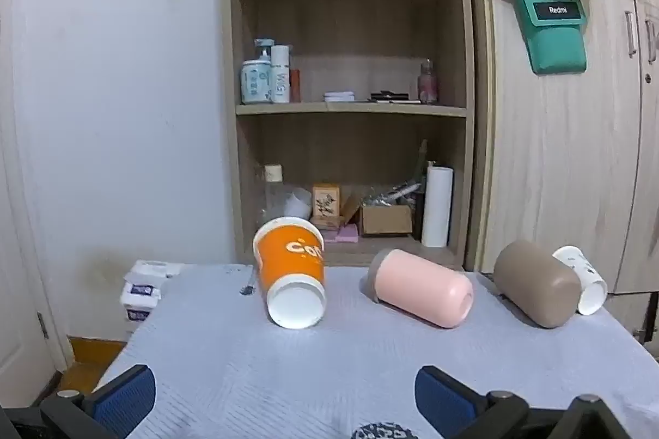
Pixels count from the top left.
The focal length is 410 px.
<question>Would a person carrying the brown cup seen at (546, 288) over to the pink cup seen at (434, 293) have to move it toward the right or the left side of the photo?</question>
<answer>Left</answer>
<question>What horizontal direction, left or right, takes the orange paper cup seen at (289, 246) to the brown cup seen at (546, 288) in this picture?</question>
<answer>Right</answer>
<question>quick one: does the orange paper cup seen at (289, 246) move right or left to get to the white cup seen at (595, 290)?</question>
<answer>Right</answer>
